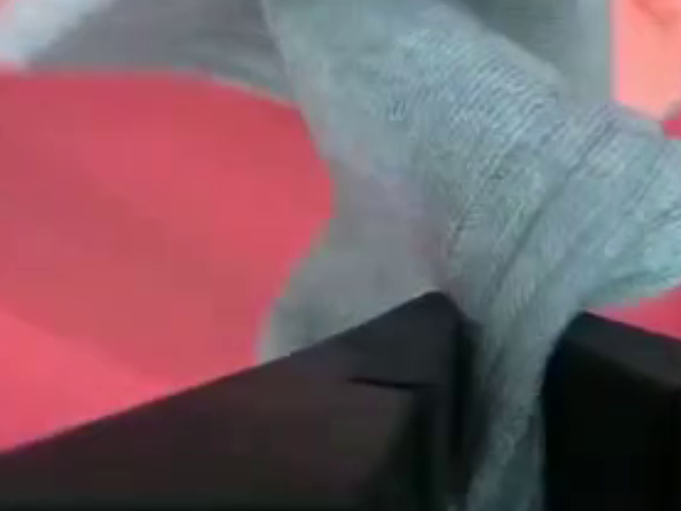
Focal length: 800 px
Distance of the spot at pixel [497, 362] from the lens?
3.4 inches
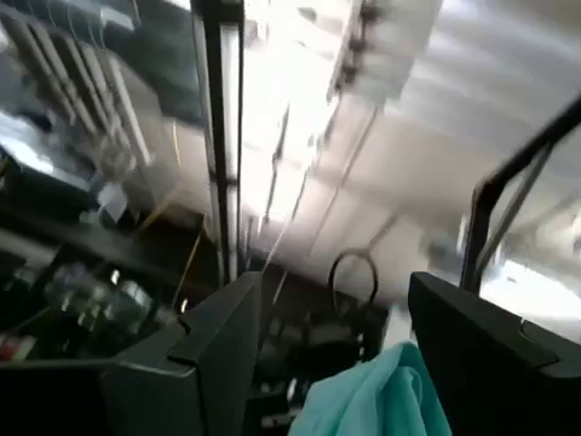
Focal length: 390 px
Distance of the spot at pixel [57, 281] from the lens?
175.2 inches
